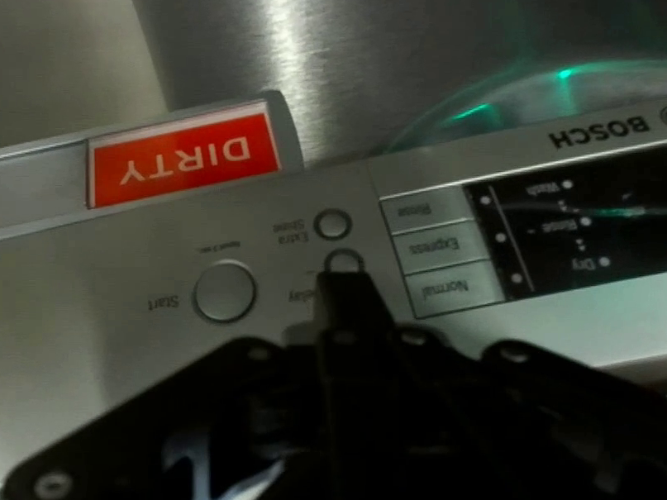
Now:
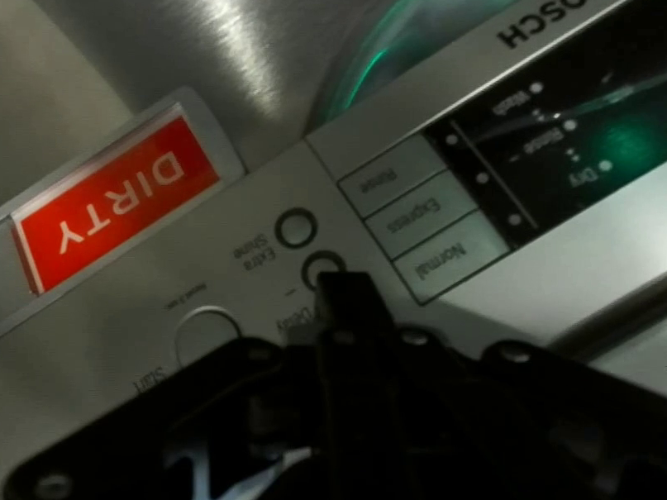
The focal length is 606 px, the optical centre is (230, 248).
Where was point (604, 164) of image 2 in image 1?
[604, 260]
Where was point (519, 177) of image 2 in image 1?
[531, 247]
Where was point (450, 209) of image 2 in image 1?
[466, 251]
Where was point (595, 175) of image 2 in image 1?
[594, 266]
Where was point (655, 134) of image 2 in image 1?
[653, 251]
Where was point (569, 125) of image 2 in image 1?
[585, 221]
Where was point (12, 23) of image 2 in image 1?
[143, 0]
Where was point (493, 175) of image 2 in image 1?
[510, 238]
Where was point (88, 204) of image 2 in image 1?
[159, 154]
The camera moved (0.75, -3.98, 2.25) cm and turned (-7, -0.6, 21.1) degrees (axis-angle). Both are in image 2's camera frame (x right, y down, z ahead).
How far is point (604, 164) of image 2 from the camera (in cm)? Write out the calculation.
Match in image 1: (604, 260)
Lens distortion: small
Without the rotation = (604, 260) rotated by (7, 0.6, -21.1) degrees = (585, 47)
Parallax in y = 47 - 164 = -117 px
Pixels from centre = 47 - 248 = -201 px
Depth = (focal length · move down - pixels from centre · move ahead) / parallax = (606 · (-3.98) - (-201) · 2.25) / (-117) = (-2411.88 - (-452.25)) / (-117) = -1959.63 / (-117) = 16.7 cm
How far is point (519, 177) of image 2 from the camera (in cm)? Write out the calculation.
Match in image 1: (531, 247)
Lens distortion: small
Without the rotation = (531, 247) rotated by (7, 0.6, -21.1) degrees = (510, 61)
Parallax in y = 61 - 177 = -116 px
Pixels from centre = 61 - 248 = -187 px
Depth = (focal length · move down - pixels from centre · move ahead) / parallax = (606 · (-3.98) - (-187) · 2.25) / (-116) = (-2411.88 - (-420.75)) / (-116) = -1991.13 / (-116) = 17.2 cm
